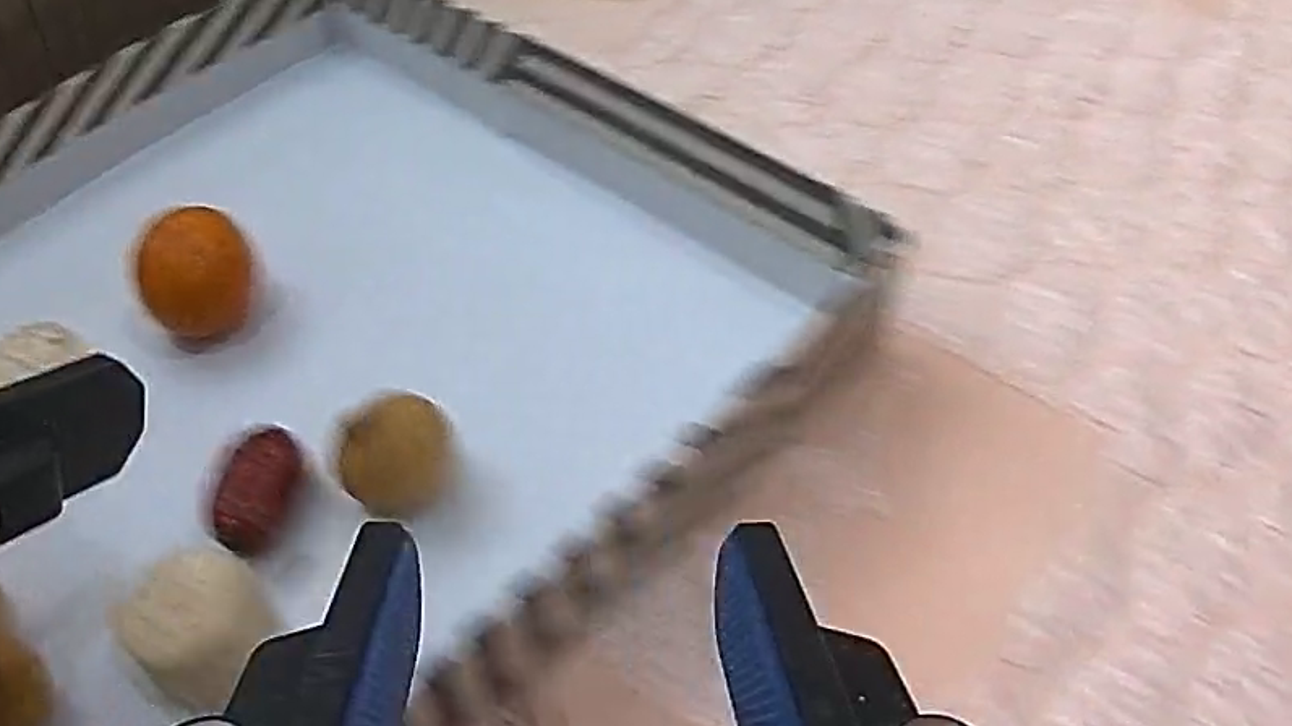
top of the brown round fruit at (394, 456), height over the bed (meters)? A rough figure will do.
0.03 m
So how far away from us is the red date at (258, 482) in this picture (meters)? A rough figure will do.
0.20 m
